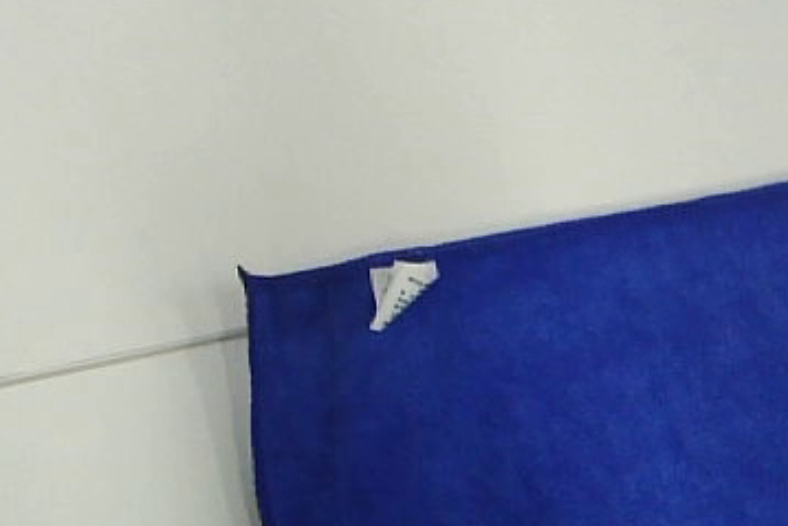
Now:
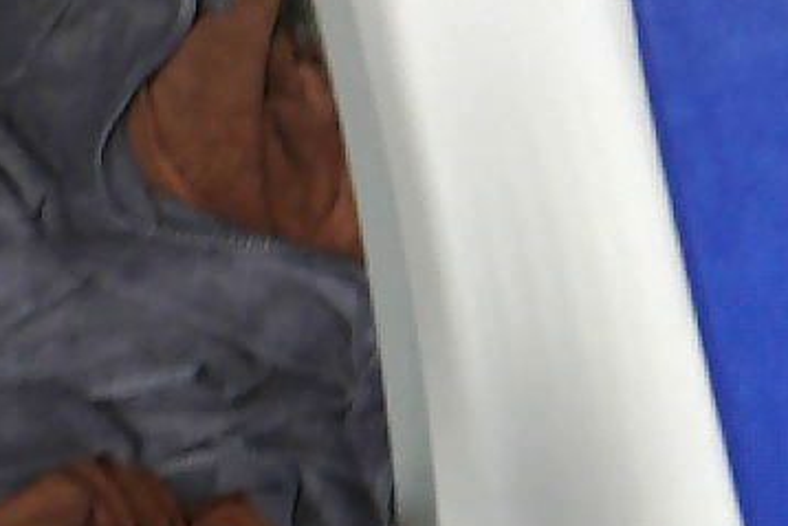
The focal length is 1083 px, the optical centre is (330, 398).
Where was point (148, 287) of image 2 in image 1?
out of view
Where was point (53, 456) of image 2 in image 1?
out of view
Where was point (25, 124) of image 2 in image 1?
out of view
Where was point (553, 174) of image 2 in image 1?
out of view
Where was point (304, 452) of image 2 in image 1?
out of view
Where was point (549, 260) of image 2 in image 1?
out of view
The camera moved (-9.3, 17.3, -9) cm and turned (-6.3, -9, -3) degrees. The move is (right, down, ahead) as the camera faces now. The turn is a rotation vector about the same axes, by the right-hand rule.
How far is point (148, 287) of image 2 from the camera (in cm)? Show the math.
Match in image 1: out of view, so can't triangulate
Depth by eye ≈ 41.8 cm
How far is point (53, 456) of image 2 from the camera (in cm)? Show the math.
Match in image 1: out of view, so can't triangulate
Depth by eye ≈ 41.6 cm
